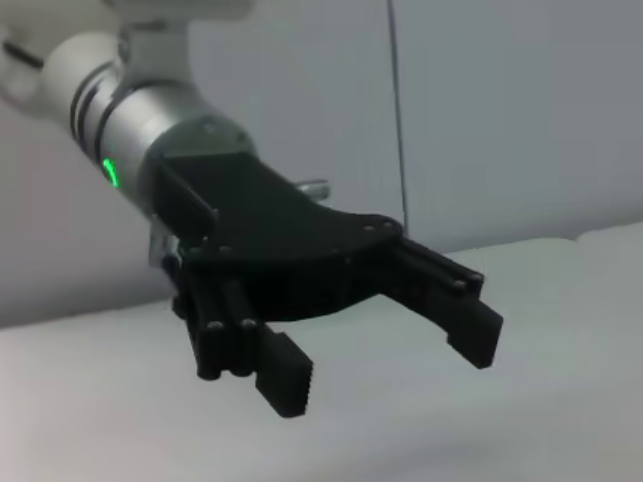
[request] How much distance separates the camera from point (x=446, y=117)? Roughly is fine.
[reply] 86 cm
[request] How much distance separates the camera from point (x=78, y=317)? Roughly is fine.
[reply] 81 cm
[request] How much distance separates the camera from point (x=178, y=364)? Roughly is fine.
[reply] 70 cm
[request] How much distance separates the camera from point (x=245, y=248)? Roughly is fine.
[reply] 34 cm
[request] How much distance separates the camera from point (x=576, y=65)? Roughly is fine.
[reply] 86 cm
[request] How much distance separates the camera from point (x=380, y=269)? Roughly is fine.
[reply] 35 cm
